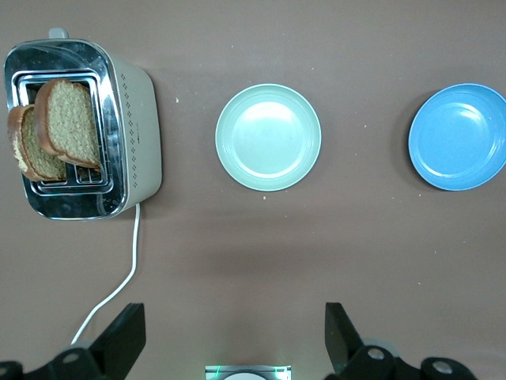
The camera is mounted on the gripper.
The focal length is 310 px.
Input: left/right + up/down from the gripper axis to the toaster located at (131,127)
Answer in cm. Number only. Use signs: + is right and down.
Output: -17.7, -13.5
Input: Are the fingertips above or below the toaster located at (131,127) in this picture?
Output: below
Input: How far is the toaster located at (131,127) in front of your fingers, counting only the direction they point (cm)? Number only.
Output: 30.7
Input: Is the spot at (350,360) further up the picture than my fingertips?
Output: no
